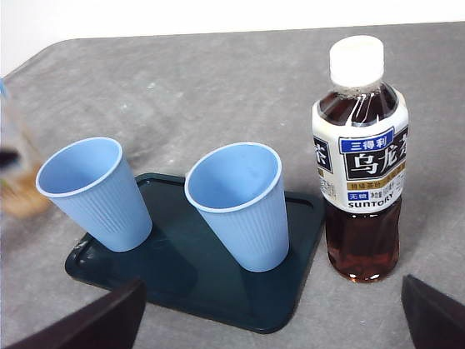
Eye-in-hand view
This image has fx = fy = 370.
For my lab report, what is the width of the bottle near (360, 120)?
57 millimeters.
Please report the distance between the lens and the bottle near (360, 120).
219 millimeters.
